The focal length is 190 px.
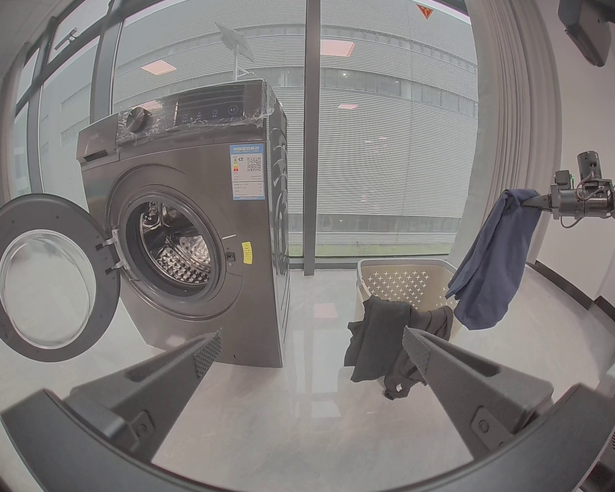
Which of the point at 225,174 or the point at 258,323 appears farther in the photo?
the point at 258,323

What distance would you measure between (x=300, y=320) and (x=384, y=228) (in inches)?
32.39

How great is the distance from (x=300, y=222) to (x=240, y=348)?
0.78 metres

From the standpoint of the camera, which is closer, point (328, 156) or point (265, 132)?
point (265, 132)

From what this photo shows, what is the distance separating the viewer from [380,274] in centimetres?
69.1

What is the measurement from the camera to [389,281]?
704mm

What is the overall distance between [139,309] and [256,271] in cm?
49.8

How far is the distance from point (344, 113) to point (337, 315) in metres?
1.08

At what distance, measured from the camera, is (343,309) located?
933 millimetres

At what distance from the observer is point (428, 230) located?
128.0 cm

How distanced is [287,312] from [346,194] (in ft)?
2.55

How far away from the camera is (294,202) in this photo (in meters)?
1.11

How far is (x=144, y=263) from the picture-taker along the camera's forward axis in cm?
49.8

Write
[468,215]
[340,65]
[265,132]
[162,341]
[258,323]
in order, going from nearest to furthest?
[265,132]
[258,323]
[162,341]
[340,65]
[468,215]

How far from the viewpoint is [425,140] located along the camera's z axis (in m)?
0.99

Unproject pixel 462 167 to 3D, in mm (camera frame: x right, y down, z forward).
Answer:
(1077, -533, 1056)

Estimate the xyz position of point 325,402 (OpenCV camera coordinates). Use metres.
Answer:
(0.058, 0.503, 0.524)

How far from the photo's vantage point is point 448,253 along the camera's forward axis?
53.72 inches

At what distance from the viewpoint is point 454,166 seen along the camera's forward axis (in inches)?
41.66

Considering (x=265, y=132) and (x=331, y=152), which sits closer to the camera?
(x=265, y=132)

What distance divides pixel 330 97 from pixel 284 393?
137.0 cm

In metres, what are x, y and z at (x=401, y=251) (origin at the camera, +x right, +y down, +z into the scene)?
(0.694, 0.046, 1.351)

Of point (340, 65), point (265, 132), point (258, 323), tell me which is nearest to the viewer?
point (265, 132)
